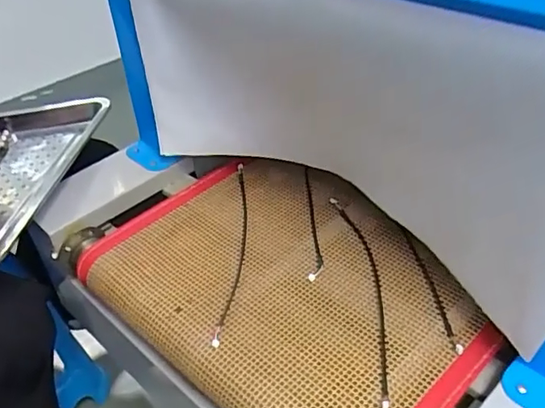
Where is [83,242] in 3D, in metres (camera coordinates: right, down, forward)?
(-0.223, 0.045, 0.615)

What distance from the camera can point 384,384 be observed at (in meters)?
0.446

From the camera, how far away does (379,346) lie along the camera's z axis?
0.482 meters

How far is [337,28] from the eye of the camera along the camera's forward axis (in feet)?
1.455

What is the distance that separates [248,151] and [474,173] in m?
0.262

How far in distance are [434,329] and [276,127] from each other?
0.863 ft

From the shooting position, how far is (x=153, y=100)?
0.721 meters

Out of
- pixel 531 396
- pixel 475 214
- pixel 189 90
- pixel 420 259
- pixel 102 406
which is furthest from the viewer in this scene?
pixel 102 406

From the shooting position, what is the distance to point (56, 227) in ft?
1.976

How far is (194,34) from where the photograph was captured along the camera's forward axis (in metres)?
0.580

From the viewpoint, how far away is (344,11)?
0.421 m

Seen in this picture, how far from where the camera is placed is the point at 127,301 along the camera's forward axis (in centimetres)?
54.0

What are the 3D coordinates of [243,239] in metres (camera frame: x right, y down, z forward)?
(-0.032, 0.040, 0.590)

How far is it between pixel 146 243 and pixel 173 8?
0.253m

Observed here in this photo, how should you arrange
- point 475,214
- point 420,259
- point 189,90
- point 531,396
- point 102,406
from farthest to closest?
point 102,406 → point 189,90 → point 420,259 → point 475,214 → point 531,396

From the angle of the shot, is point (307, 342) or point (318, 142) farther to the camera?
point (318, 142)

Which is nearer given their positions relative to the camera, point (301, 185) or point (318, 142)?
point (318, 142)

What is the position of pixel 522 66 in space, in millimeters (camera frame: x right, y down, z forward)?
(156, -85, 359)

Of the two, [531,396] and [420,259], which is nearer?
[531,396]

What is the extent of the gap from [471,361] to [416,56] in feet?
0.839

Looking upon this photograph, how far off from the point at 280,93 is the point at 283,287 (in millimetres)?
195

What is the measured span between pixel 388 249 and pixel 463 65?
0.736ft

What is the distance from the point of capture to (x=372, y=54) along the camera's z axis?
1.511 ft
